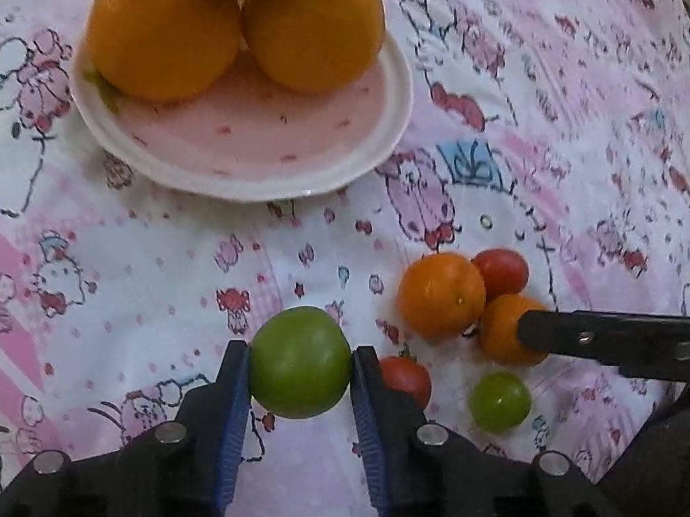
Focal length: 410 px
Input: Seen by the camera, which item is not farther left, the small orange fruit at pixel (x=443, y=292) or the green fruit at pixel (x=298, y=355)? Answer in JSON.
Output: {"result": "the small orange fruit"}
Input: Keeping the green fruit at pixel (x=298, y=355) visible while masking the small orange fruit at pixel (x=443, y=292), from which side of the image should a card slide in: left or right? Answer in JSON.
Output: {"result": "right"}
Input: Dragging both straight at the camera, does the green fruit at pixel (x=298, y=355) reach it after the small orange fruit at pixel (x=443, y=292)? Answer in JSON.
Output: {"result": "no"}
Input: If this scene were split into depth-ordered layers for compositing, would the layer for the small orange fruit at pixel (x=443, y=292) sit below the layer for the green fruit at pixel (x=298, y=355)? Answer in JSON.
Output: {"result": "yes"}
